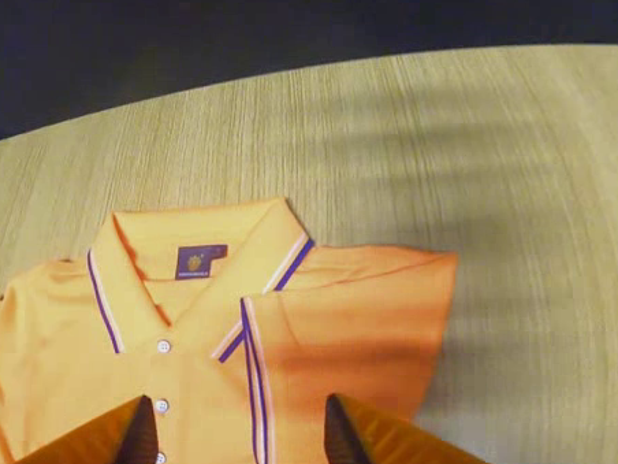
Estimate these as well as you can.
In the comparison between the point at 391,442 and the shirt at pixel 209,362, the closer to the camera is the point at 391,442.
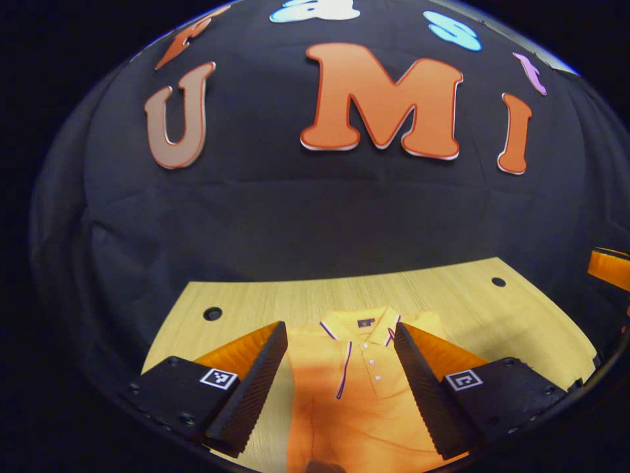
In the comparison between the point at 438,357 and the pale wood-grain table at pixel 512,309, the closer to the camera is the point at 438,357.
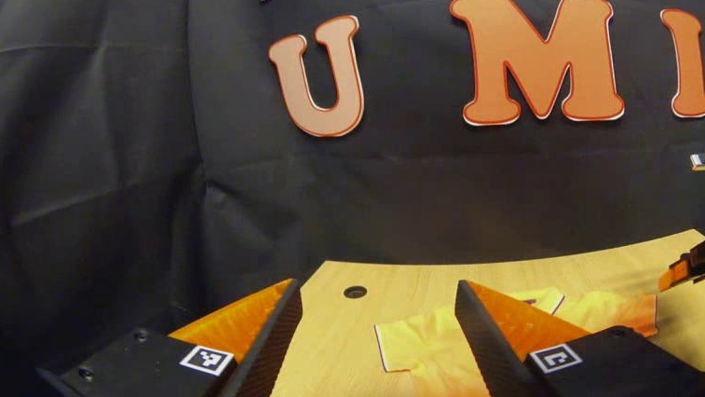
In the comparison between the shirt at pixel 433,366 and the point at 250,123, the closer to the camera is the shirt at pixel 433,366.
